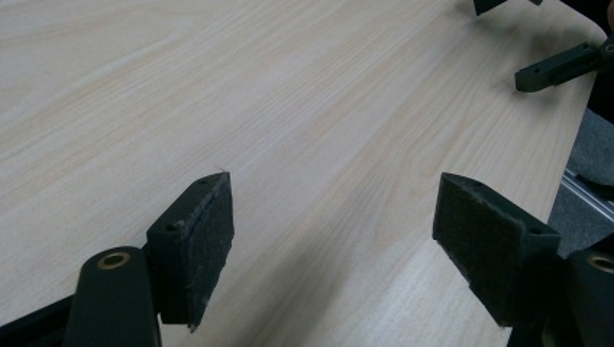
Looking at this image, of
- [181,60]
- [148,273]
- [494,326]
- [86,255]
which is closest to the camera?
[148,273]

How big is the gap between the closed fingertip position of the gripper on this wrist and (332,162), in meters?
0.051

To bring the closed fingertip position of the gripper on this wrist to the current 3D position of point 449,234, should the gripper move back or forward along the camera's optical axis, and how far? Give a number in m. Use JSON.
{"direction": "back", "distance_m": 0.021}

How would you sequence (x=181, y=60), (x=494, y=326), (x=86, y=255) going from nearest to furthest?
(x=86, y=255) < (x=494, y=326) < (x=181, y=60)

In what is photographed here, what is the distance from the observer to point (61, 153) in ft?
0.435

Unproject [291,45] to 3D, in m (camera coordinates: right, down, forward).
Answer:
(-0.010, -0.081, 0.198)

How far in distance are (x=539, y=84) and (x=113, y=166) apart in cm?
26.2

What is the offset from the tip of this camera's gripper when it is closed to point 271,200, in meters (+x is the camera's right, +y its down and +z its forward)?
(-0.026, 0.005, 0.032)

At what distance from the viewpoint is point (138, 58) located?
0.165 m

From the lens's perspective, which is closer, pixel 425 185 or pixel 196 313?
pixel 196 313

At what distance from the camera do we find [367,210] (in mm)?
155

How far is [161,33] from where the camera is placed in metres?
0.177

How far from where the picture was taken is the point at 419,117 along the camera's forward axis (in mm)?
196

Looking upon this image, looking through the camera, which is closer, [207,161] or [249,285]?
[249,285]

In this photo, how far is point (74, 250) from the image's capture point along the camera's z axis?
0.384ft

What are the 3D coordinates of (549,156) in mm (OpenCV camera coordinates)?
(163, -11, 210)

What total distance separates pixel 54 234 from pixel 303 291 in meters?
0.098

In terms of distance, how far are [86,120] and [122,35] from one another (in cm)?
5.8

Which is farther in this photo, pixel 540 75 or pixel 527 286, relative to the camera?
pixel 540 75

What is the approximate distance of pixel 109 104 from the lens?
0.488 feet

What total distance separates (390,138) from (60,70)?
17.3cm

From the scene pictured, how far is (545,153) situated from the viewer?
210 millimetres

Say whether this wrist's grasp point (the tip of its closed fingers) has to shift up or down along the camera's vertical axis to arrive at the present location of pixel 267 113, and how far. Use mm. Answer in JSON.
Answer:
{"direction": "up", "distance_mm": 40}

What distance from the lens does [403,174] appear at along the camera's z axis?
171 millimetres

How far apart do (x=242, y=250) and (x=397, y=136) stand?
10.9 cm

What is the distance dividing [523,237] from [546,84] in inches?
8.01

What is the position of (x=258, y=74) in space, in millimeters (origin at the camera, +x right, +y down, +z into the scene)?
(-28, -57, 179)
